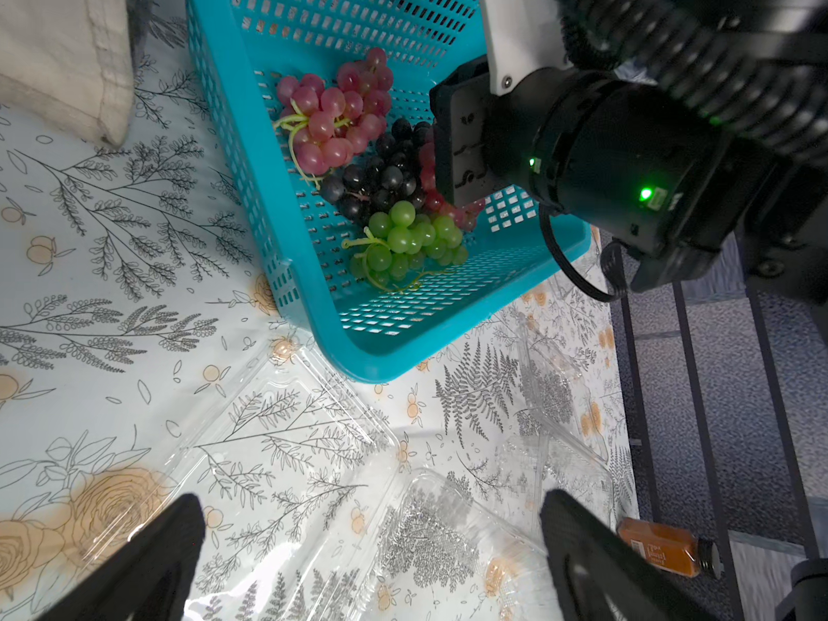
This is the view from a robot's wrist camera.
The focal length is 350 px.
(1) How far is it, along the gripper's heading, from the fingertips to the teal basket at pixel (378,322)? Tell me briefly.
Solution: The axial distance from the jaws to the teal basket at pixel (378,322) is 12.8 centimeters.
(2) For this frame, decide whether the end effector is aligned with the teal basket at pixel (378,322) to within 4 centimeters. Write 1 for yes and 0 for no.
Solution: 1
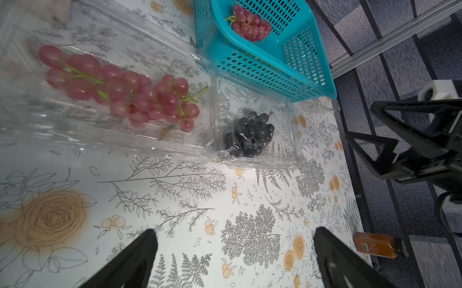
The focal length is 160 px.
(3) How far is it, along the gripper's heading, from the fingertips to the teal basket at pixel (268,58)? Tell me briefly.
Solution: The axial distance from the jaws to the teal basket at pixel (268,58) is 19.0 centimeters.
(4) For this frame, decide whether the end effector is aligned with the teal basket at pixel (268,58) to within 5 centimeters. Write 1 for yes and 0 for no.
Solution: 0
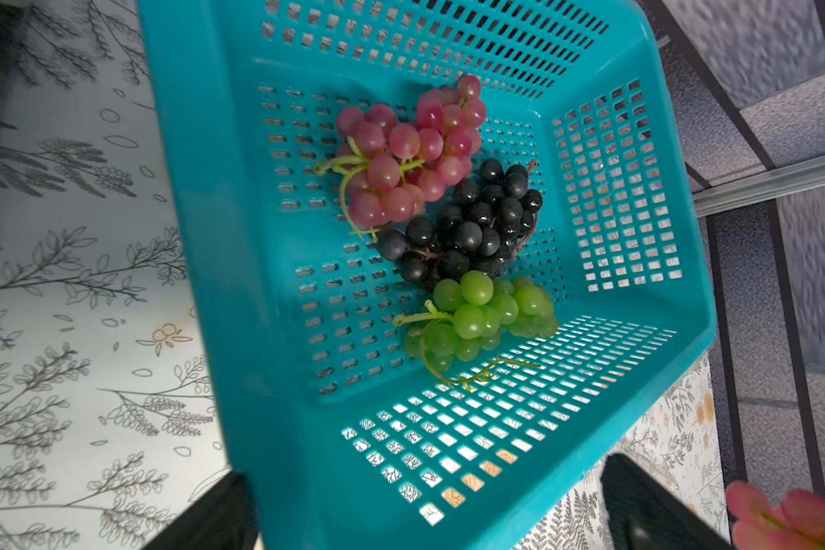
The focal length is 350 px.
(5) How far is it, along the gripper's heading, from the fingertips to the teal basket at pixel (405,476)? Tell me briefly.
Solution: The axial distance from the jaws to the teal basket at pixel (405,476) is 2.7 centimeters.
